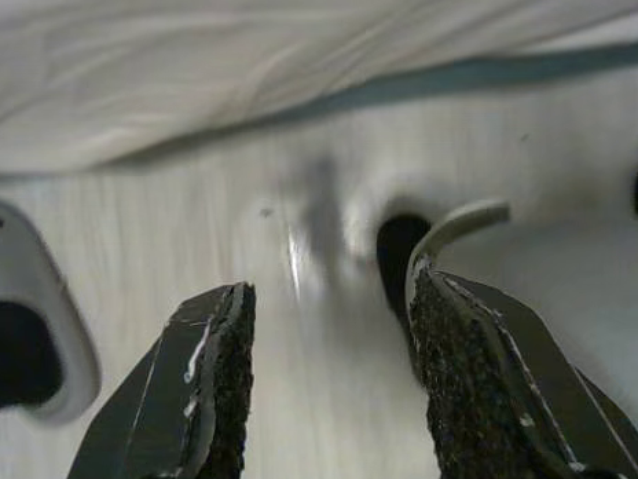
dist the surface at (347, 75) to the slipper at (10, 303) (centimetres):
42.8
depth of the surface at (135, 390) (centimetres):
7.2
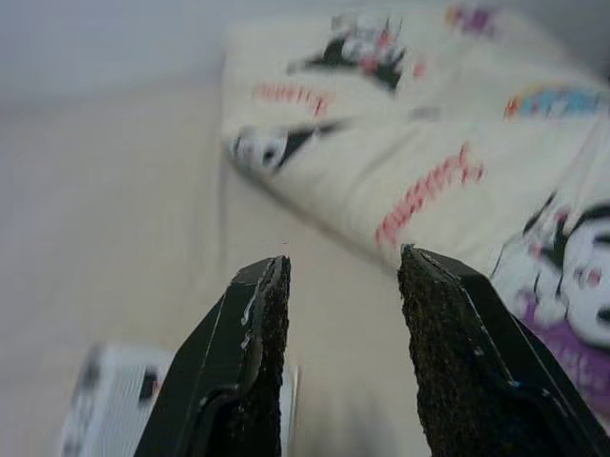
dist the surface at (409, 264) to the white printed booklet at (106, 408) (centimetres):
38.1
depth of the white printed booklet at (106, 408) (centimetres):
37.1
